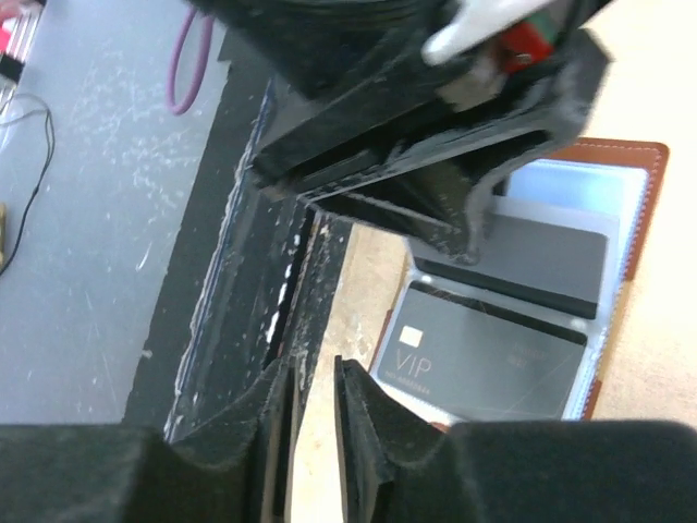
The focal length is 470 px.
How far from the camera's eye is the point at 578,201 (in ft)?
0.67

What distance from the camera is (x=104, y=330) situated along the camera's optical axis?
370mm

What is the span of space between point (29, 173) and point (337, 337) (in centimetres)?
43.9

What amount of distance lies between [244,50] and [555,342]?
30.5 cm

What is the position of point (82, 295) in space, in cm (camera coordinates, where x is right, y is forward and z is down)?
(-23.2, 39.7, 3.0)

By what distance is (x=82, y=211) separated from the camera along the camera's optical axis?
42.9 cm

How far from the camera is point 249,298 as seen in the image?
1.003ft

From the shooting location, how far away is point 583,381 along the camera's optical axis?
19.8 centimetres

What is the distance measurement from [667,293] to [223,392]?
24.4 centimetres

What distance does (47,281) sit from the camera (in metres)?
0.43

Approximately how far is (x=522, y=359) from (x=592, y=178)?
8.2cm

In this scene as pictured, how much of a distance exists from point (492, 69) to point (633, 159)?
14.8cm

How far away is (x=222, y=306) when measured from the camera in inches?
12.37

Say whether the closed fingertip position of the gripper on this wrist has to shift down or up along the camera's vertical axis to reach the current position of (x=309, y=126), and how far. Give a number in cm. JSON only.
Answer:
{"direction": "up", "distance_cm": 6.1}

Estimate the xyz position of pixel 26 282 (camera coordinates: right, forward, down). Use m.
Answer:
(-0.322, 0.451, 0.021)

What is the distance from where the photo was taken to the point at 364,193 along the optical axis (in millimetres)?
158

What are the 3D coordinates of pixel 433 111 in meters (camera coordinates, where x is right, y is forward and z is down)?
(0.019, 0.105, -0.033)

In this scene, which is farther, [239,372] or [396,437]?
[239,372]

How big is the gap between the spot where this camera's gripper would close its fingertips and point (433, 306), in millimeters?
104

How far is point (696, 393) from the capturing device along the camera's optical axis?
18.6 centimetres

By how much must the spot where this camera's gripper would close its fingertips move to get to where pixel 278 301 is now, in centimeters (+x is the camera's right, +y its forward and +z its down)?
(-3.4, 14.7, -0.3)

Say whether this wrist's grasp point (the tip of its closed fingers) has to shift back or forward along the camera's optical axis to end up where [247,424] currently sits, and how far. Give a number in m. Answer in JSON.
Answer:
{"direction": "back", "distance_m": 0.063}

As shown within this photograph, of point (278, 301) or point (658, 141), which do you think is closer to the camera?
point (658, 141)

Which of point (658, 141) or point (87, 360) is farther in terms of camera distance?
point (87, 360)

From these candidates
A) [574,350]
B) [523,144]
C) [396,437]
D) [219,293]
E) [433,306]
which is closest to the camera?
[396,437]

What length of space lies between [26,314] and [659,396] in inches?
19.67

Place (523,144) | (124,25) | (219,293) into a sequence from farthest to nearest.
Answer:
(124,25)
(219,293)
(523,144)
